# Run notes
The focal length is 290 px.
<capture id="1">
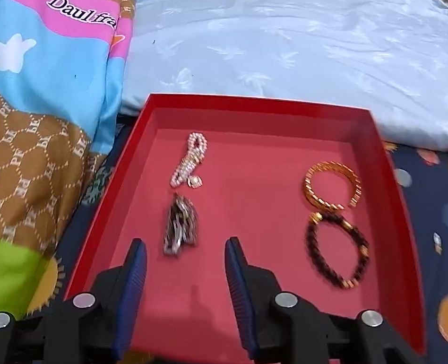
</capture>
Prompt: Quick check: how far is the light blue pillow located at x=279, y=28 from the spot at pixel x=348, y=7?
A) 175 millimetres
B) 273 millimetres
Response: B)

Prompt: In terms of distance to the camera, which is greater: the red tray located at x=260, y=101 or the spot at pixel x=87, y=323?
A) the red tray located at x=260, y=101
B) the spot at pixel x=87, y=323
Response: A)

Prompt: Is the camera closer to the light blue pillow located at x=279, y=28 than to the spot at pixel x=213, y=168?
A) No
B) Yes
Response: A)

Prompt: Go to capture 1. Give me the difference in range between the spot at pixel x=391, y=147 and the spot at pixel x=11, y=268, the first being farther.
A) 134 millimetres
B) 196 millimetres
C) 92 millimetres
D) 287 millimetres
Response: A)

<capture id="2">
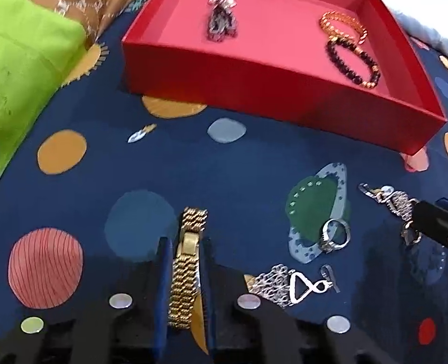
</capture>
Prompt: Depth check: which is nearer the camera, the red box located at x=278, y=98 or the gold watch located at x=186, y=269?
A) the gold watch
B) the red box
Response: A)

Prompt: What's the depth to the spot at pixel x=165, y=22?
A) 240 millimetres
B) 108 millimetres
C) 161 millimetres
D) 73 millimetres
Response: A)

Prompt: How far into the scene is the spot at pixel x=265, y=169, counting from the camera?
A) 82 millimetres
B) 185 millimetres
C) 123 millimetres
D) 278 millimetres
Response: B)

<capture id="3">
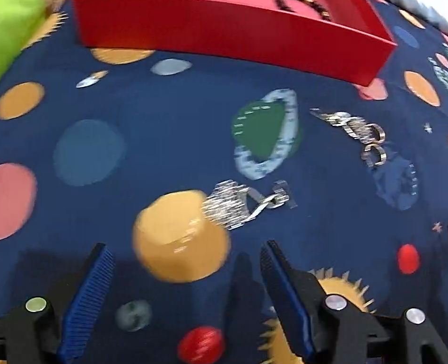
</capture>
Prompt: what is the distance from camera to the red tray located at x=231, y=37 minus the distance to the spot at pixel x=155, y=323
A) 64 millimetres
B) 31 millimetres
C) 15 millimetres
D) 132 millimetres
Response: A)

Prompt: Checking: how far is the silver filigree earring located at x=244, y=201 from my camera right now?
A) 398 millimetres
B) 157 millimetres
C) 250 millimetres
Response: B)

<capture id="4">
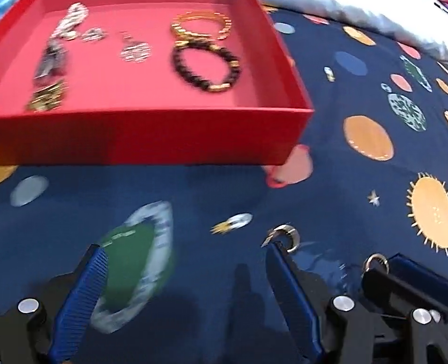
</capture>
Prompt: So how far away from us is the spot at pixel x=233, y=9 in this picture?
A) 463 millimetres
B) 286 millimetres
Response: B)

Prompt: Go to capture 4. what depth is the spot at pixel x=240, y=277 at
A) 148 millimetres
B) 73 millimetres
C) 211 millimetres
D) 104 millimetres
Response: A)

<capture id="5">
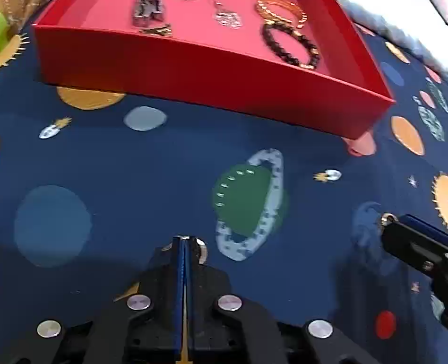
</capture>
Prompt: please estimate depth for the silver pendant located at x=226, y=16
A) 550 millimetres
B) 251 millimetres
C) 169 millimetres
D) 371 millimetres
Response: B)

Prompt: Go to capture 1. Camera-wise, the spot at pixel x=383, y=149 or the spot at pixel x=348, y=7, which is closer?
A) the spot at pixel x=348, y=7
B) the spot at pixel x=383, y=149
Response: B)

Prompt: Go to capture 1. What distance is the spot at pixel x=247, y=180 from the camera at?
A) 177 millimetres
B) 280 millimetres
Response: B)

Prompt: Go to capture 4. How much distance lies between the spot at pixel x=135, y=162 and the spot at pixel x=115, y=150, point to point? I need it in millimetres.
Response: 17 millimetres

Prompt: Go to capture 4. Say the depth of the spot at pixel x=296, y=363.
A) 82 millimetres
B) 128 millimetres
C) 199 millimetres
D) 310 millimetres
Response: B)

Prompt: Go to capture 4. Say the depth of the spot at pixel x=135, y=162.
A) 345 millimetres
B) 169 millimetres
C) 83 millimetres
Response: B)

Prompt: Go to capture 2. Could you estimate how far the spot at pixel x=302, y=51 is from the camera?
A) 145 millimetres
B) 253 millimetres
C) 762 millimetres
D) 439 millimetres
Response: B)

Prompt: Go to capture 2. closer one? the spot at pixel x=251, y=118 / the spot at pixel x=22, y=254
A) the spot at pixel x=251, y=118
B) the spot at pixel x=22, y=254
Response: B)

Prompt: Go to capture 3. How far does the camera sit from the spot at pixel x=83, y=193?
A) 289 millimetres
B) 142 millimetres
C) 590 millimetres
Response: B)

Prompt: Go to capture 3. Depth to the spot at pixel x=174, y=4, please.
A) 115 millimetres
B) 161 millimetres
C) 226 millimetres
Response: B)

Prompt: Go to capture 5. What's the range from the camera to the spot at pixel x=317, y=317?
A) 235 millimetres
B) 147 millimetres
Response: B)

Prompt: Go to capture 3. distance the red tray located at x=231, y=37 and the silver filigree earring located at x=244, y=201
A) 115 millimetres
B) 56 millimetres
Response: A)

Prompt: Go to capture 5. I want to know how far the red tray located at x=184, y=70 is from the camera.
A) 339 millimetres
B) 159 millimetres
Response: B)

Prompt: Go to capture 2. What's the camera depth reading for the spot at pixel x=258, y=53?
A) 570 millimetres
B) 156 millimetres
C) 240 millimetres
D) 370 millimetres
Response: C)

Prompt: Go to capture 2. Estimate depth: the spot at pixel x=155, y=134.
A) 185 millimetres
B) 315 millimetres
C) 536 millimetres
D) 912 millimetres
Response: A)

